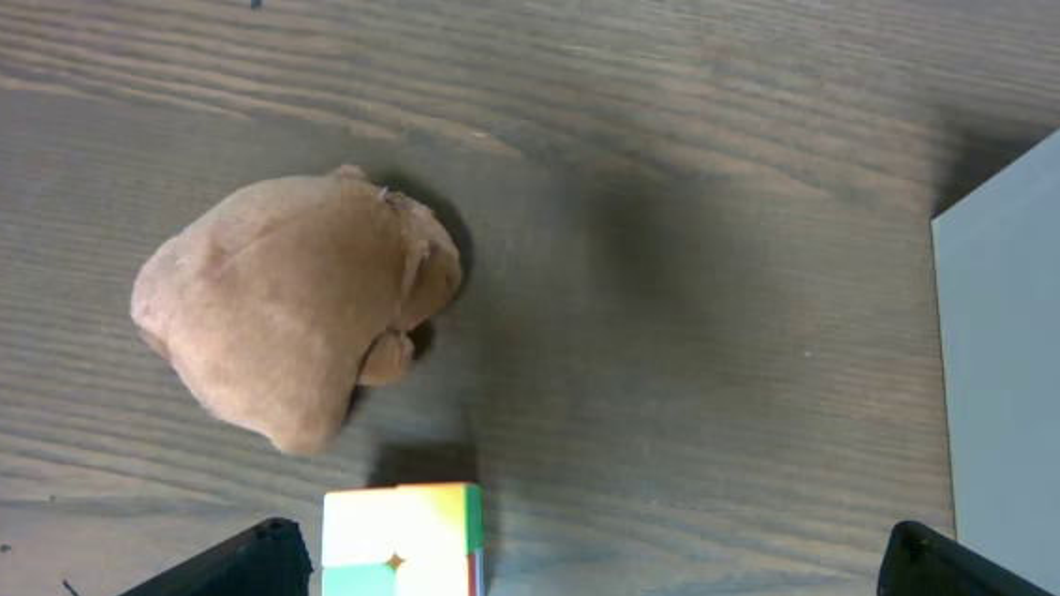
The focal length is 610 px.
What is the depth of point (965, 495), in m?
0.27
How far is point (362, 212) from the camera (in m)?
0.21
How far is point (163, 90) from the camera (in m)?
0.30
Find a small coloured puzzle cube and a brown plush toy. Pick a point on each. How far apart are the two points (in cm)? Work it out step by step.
Small coloured puzzle cube: at (403, 572), depth ≈ 20.4 cm
Brown plush toy: at (283, 293), depth ≈ 19.5 cm
Gap in the image plane ≈ 10.0 cm
Depth gap = 20.4 - 19.5 = 0.9 cm
Straight-line distance = sqrt(gap in the image plane^2 + depth gap^2) = sqrt(10.0^2 + 0.9^2) = 10.0 cm
